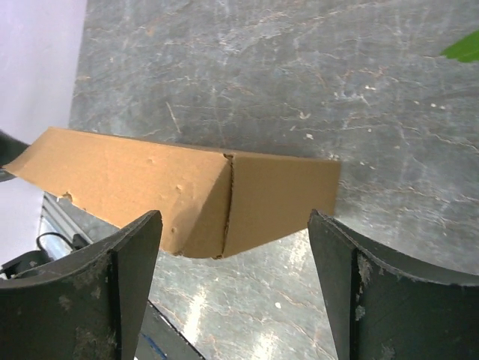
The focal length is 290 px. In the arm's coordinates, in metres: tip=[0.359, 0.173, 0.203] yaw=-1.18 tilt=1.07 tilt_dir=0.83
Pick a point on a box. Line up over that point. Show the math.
Box: pixel (227, 202)
Going straight down, the gripper lands at: (348, 202)
Error right in the image ≈ -0.012 m
Error up in the image ≈ 0.006 m
Image right, in the arm's axes = (cos(yaw), sin(yaw)) = (cos(-1.18), sin(-1.18)) = (0.381, -0.925)
Image up, in the arm's axes = (-sin(yaw), cos(yaw)) = (0.925, 0.381)
Move = error right × image right + error up × image up = -0.012 × (0.381, -0.925) + 0.006 × (0.925, 0.381) = (0.001, 0.013) m
New position = tip + move = (0.359, 0.173) + (0.001, 0.013) = (0.360, 0.186) m
Distance to move = √(0.001² + 0.013²) = 0.013 m
Lined up to begin with (within 0.02 m)? 0.013 < 0.02, so yes
